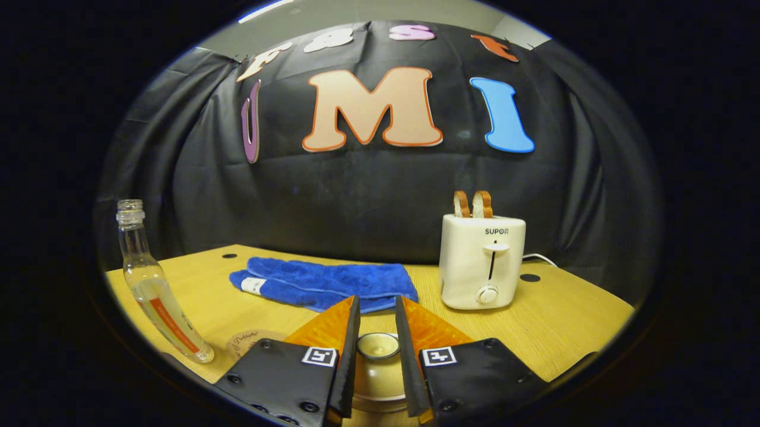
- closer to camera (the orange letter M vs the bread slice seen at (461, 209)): The bread slice.
